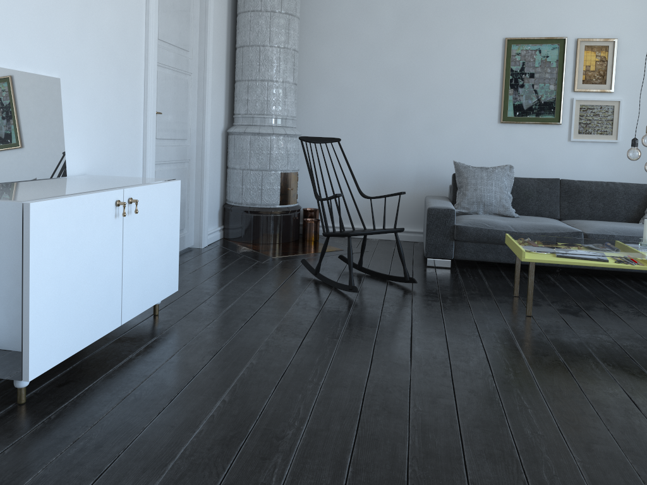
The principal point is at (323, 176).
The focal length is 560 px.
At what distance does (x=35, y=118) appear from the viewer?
2641mm

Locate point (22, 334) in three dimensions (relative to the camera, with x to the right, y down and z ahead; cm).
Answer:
(-102, 54, 188)

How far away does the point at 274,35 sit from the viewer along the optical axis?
5108 millimetres

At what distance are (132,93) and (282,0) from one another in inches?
81.3

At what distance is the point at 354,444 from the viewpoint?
6.02ft

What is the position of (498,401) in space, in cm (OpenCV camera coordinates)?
(67, 87, 214)

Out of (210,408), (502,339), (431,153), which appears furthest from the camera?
(431,153)

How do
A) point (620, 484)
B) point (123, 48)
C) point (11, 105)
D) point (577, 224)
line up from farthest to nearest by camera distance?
point (577, 224)
point (123, 48)
point (11, 105)
point (620, 484)

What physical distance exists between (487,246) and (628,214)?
1.46 m

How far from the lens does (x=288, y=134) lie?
17.0ft

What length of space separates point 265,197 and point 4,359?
10.9 ft

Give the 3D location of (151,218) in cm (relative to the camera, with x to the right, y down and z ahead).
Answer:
(-84, 21, 272)

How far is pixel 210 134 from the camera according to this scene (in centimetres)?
497

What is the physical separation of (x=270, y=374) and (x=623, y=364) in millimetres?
1625

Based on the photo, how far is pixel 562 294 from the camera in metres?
3.77

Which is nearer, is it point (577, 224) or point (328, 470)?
point (328, 470)

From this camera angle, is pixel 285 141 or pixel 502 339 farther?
pixel 285 141

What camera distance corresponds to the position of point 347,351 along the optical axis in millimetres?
2593

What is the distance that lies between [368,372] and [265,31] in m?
3.56

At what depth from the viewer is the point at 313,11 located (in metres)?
5.63

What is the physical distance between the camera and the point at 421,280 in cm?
402

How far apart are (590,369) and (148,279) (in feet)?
6.86

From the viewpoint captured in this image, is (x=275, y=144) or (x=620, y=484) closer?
(x=620, y=484)
